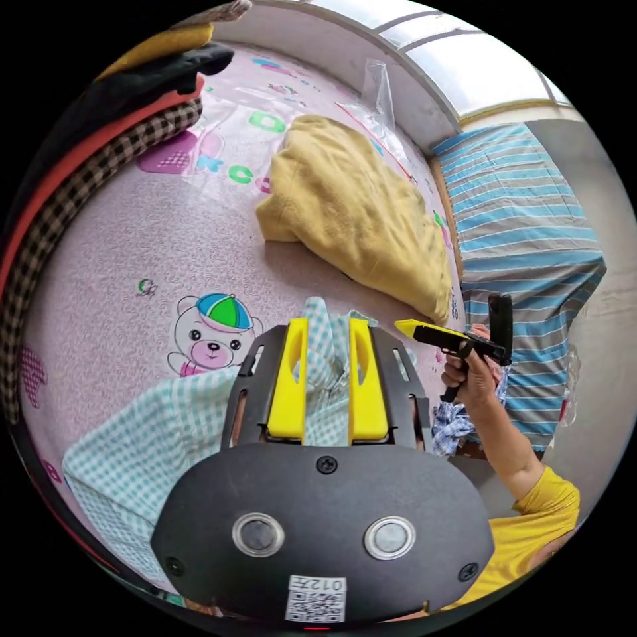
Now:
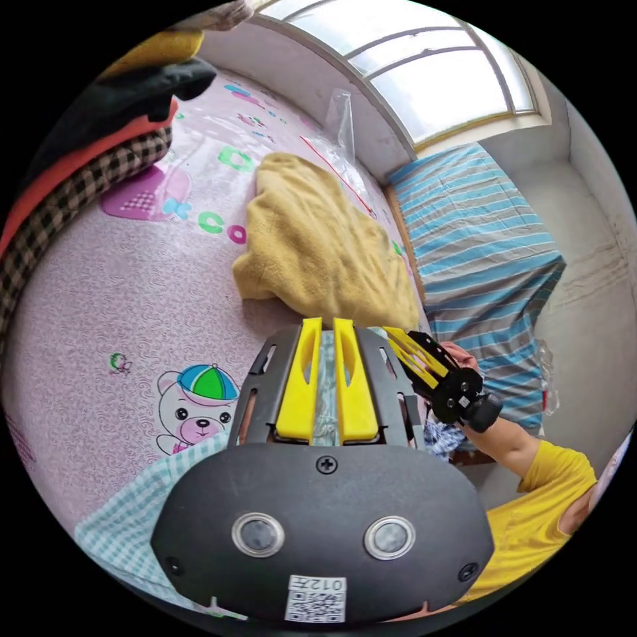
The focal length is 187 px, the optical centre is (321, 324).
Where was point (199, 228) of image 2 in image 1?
[229, 179]
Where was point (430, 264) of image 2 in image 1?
[472, 240]
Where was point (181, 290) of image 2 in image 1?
[209, 229]
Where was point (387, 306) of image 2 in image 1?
[413, 263]
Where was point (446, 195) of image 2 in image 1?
[491, 171]
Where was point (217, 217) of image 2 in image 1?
[246, 170]
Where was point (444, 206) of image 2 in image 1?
[490, 182]
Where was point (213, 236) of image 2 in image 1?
[242, 186]
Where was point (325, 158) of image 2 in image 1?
[362, 124]
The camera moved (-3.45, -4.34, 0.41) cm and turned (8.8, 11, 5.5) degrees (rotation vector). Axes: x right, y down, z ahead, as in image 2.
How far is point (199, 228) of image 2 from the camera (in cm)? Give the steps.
Same point in image 1: (229, 179)
Lens distortion: too large to triangulate
Estimated depth ≈ 23.4 cm
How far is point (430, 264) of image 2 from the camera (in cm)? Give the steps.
Same point in image 1: (472, 240)
Lens distortion: too large to triangulate
Estimated depth ≈ 113.0 cm
